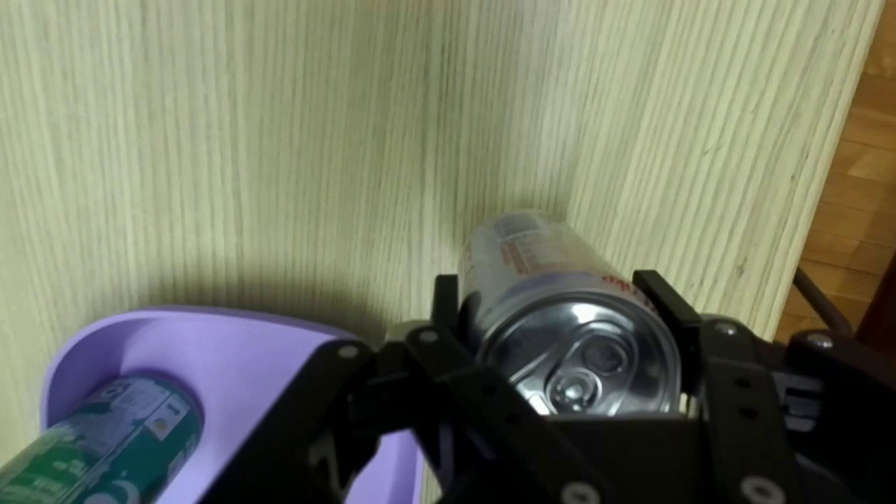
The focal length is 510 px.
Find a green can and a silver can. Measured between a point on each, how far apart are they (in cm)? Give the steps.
Green can: at (107, 457), depth ≈ 21.1 cm
Silver can: at (570, 333), depth ≈ 13.0 cm
Gap across the image ≈ 18.3 cm
Depth gap = 21.1 - 13.0 = 8.1 cm
Total distance = √(gap across the image² + depth gap²) = √(18.3² + 8.1²) = 20.0 cm
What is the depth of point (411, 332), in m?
0.126
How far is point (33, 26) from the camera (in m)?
0.219
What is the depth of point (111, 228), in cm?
24.6
